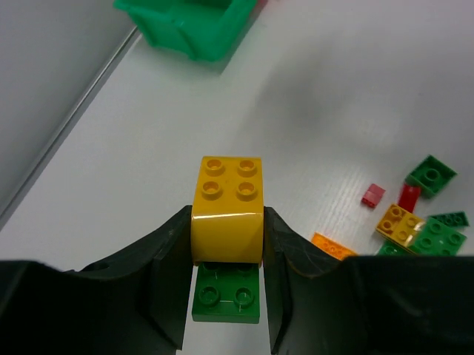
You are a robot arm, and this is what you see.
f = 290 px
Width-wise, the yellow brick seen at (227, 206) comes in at 3.1 centimetres.
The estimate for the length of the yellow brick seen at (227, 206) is 5.3 centimetres.
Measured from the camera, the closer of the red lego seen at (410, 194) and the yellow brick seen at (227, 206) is the yellow brick.
